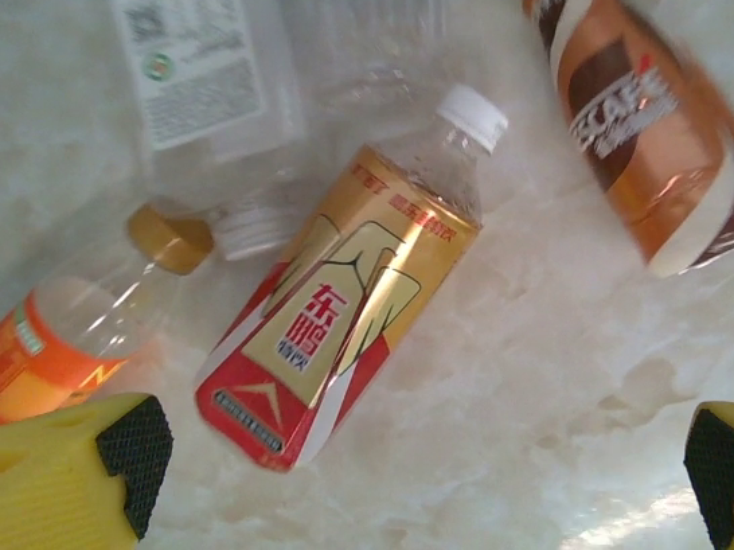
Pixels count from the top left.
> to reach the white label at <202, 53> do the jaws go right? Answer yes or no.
No
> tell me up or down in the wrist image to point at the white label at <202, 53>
Up
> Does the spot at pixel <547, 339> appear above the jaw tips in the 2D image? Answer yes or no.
Yes
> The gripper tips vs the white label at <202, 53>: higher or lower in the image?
Lower
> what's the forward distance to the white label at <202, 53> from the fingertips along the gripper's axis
17.5 cm
